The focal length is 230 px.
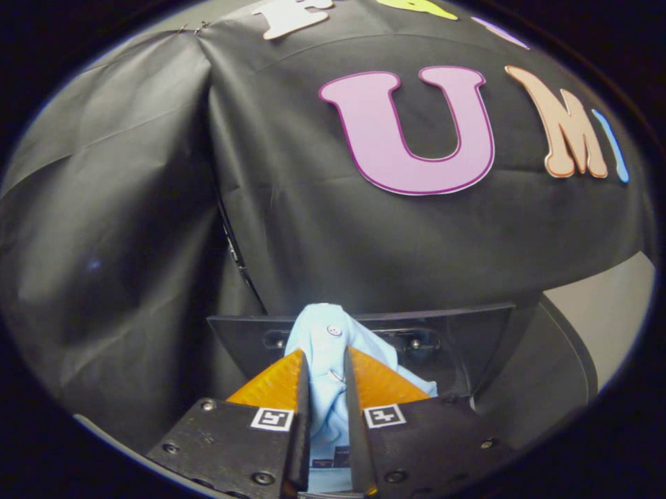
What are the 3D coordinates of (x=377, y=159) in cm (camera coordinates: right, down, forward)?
(8.1, -19.2, 38.4)

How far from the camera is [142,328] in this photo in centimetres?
23.4

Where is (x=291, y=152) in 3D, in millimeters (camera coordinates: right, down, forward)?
(-79, -218, 399)

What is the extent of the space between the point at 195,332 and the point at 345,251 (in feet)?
1.156

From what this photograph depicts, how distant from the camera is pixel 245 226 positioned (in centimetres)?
41.8

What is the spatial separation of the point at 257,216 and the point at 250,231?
0.127 ft

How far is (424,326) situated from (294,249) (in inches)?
13.78

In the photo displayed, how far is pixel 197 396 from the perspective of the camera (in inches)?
11.46

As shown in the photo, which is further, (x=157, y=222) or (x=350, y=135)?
(x=350, y=135)

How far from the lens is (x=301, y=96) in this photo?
1.110ft

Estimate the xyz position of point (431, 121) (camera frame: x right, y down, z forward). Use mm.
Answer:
(176, -264, 316)

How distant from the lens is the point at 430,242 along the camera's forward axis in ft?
1.391

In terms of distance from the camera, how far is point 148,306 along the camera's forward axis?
0.254 m

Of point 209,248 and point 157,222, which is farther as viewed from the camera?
point 209,248

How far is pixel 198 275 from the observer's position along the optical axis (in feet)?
1.165

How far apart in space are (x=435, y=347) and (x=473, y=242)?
0.963 ft

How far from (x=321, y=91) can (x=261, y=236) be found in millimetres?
358

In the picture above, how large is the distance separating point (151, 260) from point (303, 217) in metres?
0.304

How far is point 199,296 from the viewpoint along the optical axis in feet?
1.156

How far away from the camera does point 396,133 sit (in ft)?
1.142
